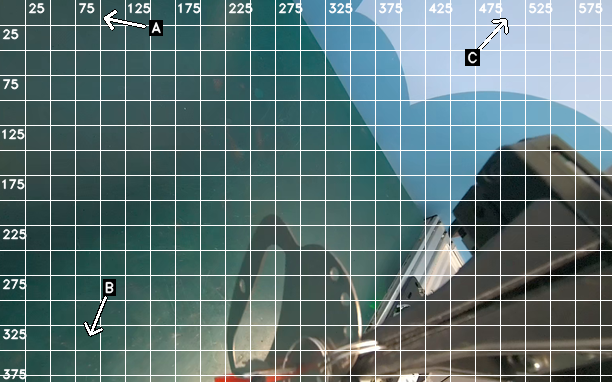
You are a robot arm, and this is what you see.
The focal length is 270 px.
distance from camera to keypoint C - 48.0 centimeters
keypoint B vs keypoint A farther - Keypoint A
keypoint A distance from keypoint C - 58.0 centimeters
